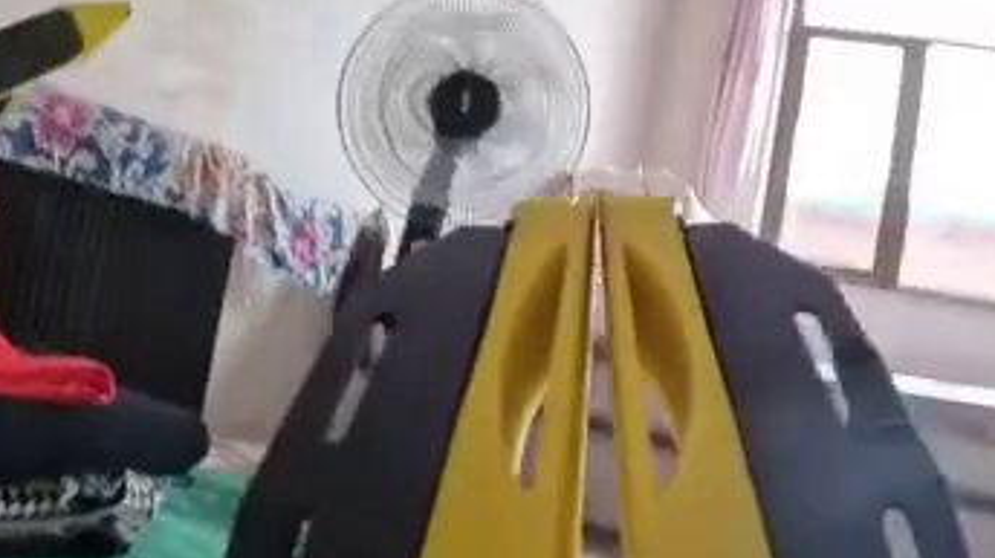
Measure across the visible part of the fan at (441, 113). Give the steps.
Real size ≈ 67.6 cm
Endpoints: (354, 161), (570, 44)
Apparent size = √((570 − 354)² + (161 − 44)²) = 246 px
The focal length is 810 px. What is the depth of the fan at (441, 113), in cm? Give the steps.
Depth = focal length × real size / apparent size = 810 × 67.6 / 246 = 222.6 cm
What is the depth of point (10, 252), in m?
1.497
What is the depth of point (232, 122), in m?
2.315
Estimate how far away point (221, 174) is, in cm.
205.3
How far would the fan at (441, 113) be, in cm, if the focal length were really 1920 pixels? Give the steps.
Depth = focal length × real size / apparent size = 1920 × 67.6 / 246 = 527.6 cm
